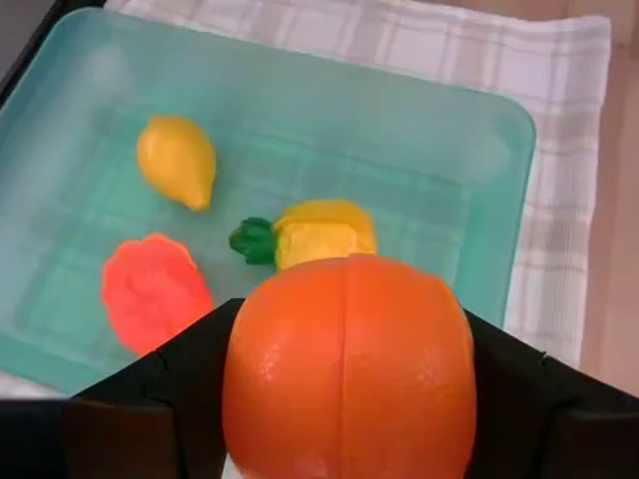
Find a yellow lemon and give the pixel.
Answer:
[177, 159]

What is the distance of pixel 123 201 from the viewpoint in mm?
261

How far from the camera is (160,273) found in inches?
8.12

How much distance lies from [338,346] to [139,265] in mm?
166

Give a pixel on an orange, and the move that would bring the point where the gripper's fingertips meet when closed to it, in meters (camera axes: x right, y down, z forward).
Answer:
(349, 366), offset (0.000, 0.001, -0.039)

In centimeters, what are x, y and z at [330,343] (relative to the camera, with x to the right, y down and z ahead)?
(0.2, 1.8, 7.2)

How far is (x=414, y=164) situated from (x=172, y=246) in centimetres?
15.1

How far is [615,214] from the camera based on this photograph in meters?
0.264

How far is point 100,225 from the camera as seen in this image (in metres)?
0.256

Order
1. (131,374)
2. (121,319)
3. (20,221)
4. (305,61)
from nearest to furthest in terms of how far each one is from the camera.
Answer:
(131,374), (121,319), (305,61), (20,221)

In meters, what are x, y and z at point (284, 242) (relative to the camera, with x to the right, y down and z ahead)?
(-0.018, 0.002, 0.211)

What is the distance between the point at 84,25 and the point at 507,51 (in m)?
0.268

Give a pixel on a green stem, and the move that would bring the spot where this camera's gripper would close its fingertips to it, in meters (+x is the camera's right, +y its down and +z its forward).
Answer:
(254,241), offset (-0.039, -0.019, 0.115)

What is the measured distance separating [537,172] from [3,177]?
334 mm

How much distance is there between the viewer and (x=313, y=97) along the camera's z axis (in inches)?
9.72

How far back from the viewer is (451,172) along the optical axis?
0.267 m

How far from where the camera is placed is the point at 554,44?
29.9cm

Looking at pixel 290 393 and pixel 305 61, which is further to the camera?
pixel 305 61

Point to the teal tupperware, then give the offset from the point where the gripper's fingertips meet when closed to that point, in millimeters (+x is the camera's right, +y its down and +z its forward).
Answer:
(427, 147), offset (60, -76, 154)

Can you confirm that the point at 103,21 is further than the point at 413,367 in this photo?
Yes

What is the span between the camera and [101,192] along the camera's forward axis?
26.3 centimetres
